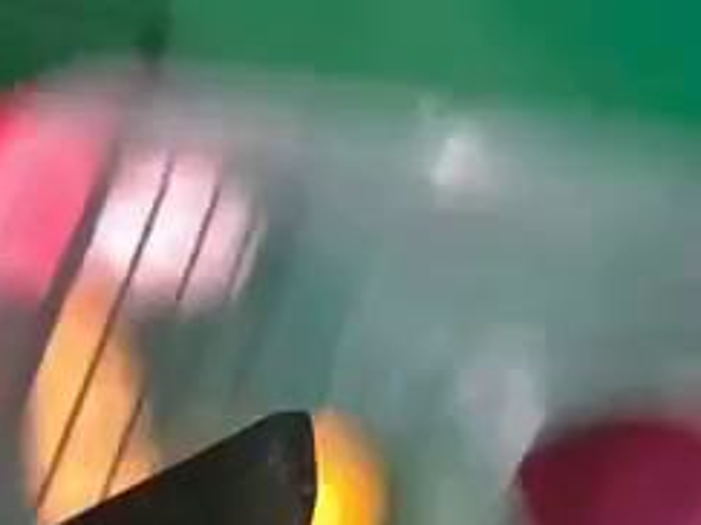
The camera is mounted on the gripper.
Is it the point at <47, 50> or the point at <529, 431> that's closer to the camera?
[1] the point at <529, 431>
[2] the point at <47, 50>
Answer: 1
Is it the point at <177, 263> or the point at <517, 465> that's closer to the camera?
[1] the point at <517, 465>
[2] the point at <177, 263>
Answer: 1
Is it the point at <160, 15> or the point at <685, 483> that's closer to the camera?
[1] the point at <160, 15>
[2] the point at <685, 483>
Answer: 2
